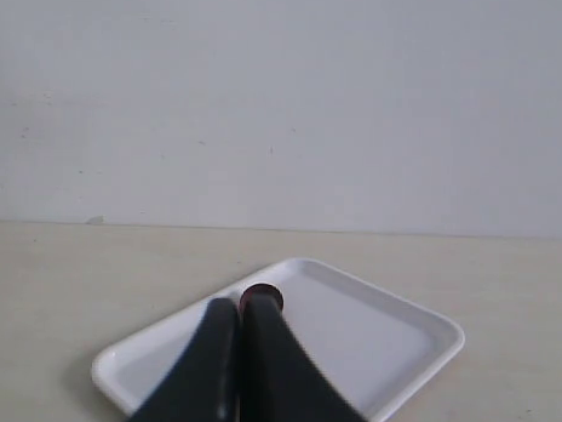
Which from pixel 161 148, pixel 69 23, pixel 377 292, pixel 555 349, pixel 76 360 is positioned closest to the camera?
pixel 76 360

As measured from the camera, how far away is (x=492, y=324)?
543 mm

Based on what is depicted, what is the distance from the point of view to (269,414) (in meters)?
0.078

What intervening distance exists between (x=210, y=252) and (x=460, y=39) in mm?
338

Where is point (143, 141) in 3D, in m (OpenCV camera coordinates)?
(-0.154, -0.078, 0.657)

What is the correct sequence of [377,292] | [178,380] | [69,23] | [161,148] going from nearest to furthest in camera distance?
[178,380] < [377,292] < [69,23] < [161,148]

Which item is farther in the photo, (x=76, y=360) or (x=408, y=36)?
(x=408, y=36)

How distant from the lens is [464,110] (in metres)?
0.636

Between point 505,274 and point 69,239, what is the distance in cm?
46.5

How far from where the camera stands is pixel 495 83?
623 mm

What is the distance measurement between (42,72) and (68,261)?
0.672 feet

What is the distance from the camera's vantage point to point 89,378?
0.454 m

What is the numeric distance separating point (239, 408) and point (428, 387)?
15.64 inches

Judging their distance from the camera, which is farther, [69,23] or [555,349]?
[69,23]

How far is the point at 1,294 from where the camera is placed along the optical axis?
55.5cm

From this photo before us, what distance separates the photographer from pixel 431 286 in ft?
1.950

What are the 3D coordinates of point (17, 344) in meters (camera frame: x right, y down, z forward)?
(-0.216, 0.110, 0.488)

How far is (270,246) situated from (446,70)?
26.0cm

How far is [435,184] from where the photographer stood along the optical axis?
673mm

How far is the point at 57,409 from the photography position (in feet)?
1.389

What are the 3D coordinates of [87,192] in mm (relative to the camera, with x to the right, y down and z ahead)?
(-225, -22, 685)

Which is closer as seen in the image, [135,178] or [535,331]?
[535,331]

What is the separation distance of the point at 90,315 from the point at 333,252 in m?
0.262
